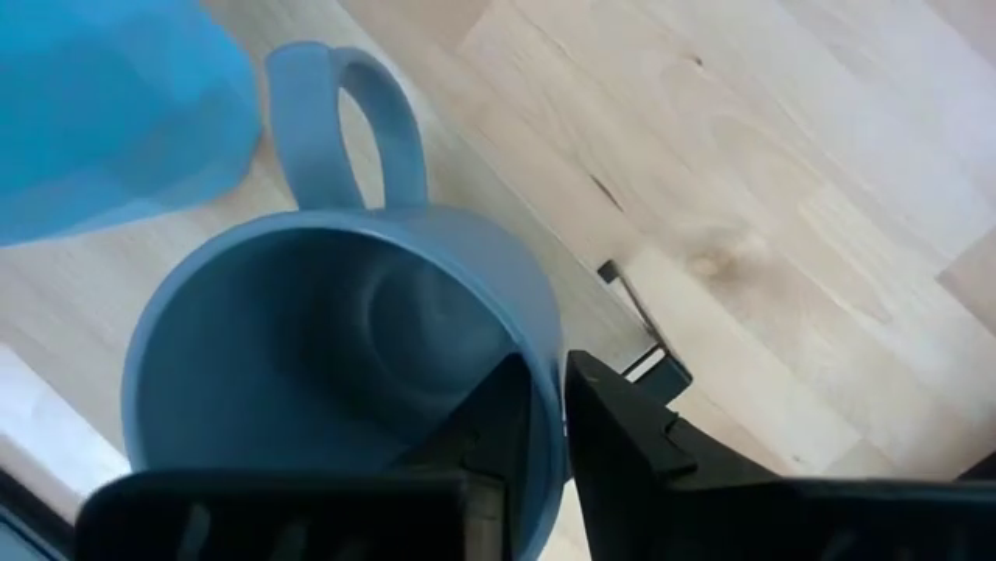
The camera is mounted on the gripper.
Pointing the fingers straight at the handle at pixel (313,69) calls for a shift of 4 cm left and 6 cm up.
Measured left/right from the fingertips, the grey-blue mug at pixel (333,320) sits 6 cm left.
